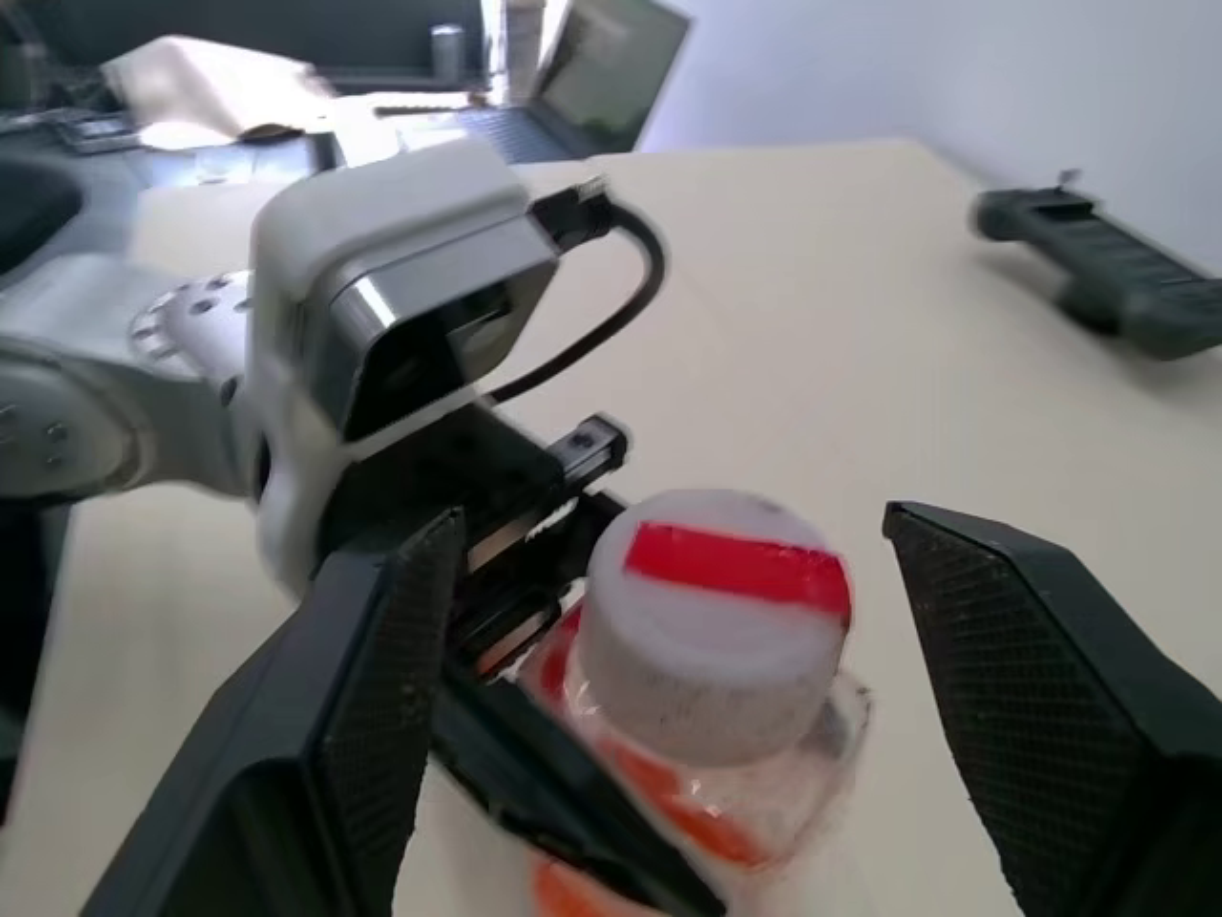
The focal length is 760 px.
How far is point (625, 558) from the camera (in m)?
0.112
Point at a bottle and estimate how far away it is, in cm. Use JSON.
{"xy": [694, 660], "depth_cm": 10.0}
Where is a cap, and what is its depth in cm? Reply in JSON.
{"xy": [715, 616], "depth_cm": 10.5}
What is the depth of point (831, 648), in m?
0.105
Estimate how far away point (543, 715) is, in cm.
12.5
